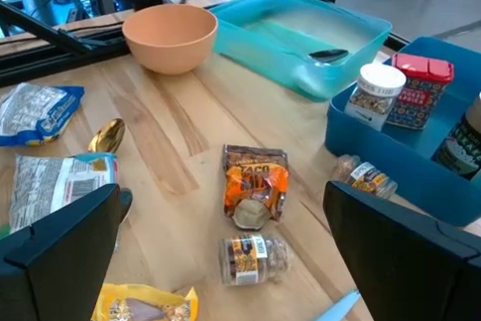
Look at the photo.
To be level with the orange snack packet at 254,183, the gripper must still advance 211 mm.
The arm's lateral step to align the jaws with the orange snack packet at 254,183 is 47 mm right.
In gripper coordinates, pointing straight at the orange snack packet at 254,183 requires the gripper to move down.
